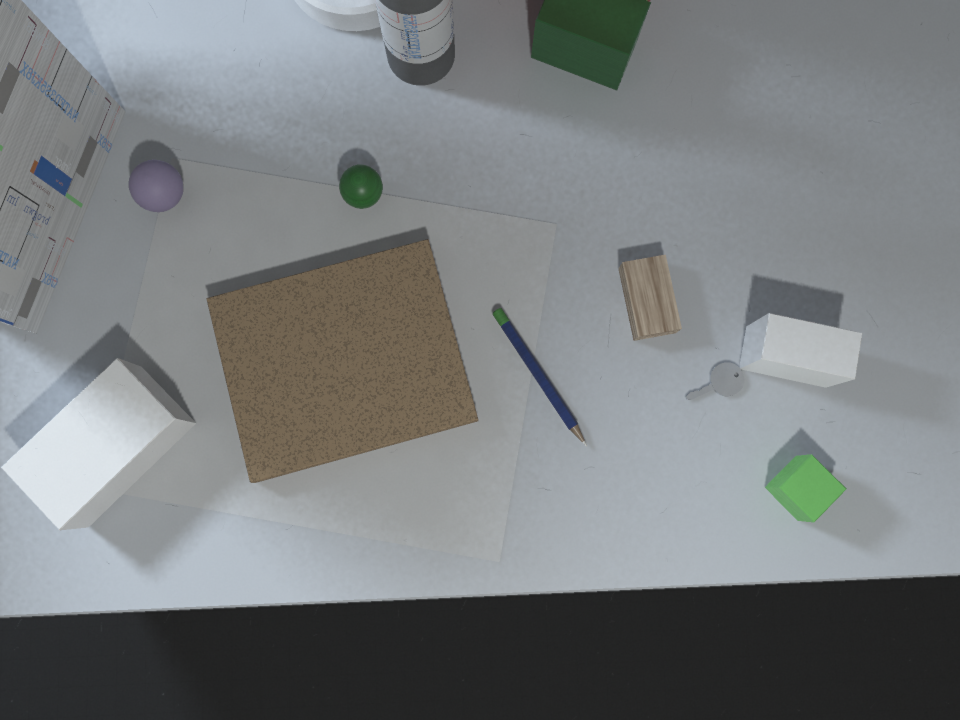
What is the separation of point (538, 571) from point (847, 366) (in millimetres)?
288

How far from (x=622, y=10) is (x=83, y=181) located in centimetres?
46.4

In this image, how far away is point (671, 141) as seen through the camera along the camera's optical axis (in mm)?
753

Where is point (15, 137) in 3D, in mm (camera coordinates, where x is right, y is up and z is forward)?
(-330, 158, 620)

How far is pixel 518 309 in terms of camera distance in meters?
0.730

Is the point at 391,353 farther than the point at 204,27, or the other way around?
the point at 204,27

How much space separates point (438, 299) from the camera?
0.709 metres

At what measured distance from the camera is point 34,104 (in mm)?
629

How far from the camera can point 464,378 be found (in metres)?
0.700

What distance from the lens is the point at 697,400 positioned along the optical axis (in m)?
0.721

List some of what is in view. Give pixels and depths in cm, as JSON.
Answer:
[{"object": "ball", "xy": [360, 186], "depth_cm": 70.8}]

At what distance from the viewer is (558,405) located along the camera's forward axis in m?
0.710

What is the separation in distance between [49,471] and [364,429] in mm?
238

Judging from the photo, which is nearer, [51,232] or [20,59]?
[20,59]

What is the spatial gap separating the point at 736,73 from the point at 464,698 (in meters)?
1.182

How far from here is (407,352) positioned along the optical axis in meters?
0.703

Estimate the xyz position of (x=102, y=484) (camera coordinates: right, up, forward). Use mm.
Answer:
(-285, -94, 657)
